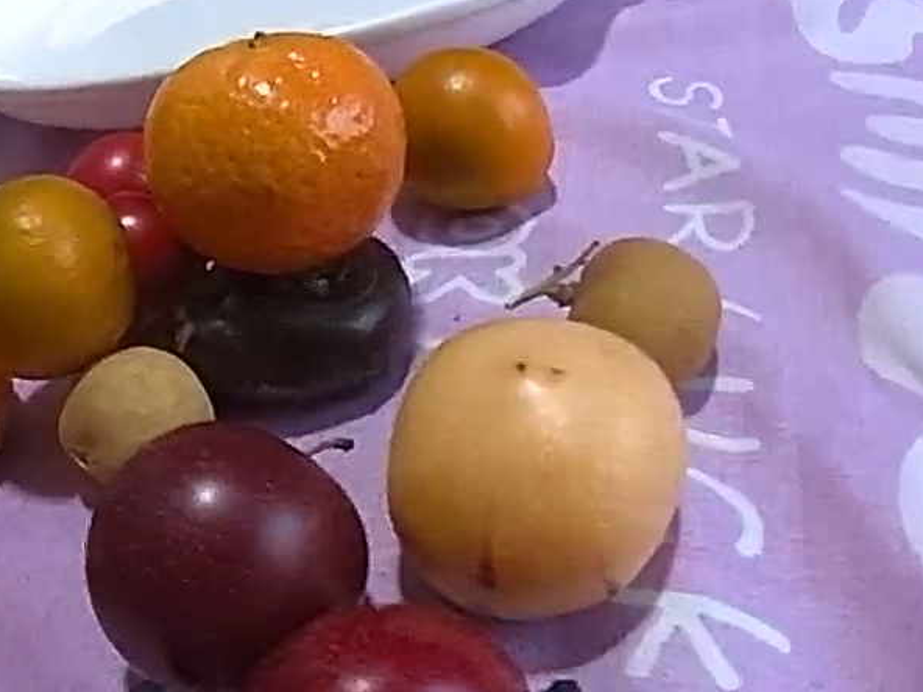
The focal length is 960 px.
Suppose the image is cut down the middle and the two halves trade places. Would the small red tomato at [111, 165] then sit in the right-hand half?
Yes.
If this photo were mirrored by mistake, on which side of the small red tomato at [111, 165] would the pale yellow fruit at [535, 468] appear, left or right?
Left.
